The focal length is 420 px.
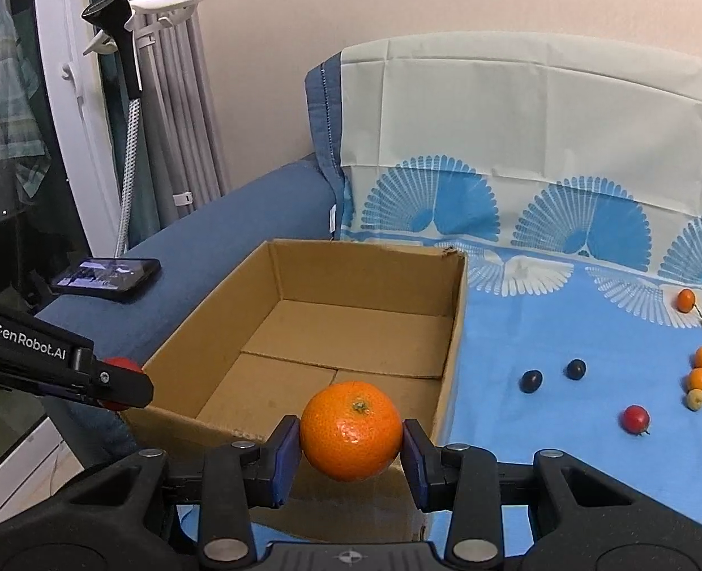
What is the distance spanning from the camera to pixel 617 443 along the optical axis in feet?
1.223

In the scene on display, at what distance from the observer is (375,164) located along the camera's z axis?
79.1 centimetres

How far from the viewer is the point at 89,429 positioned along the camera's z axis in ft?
1.162

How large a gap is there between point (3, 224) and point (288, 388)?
1.430 meters

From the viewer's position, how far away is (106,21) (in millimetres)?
639

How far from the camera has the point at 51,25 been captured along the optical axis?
778mm

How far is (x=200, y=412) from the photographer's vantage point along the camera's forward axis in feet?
1.462

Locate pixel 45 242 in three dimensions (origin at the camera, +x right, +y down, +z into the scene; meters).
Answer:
(-1.155, -0.194, 1.302)

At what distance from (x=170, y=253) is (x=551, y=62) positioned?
2.260 feet

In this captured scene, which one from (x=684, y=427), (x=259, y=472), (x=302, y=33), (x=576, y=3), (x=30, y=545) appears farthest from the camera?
(x=302, y=33)

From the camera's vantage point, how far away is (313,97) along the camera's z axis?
0.801 meters

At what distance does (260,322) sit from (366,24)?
0.716m

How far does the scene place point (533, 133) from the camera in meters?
0.662

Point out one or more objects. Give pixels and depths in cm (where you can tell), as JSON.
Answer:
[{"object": "white stand", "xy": [171, 4], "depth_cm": 65.0}, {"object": "orange mandarin", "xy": [350, 430], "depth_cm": 12.2}, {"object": "tomato", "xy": [123, 364]}]

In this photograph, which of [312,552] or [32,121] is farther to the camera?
[32,121]

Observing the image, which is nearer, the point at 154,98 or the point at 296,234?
the point at 296,234

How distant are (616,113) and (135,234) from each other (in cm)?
107.4

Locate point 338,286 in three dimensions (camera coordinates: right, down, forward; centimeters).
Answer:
(-1.8, 0.1, 60.0)
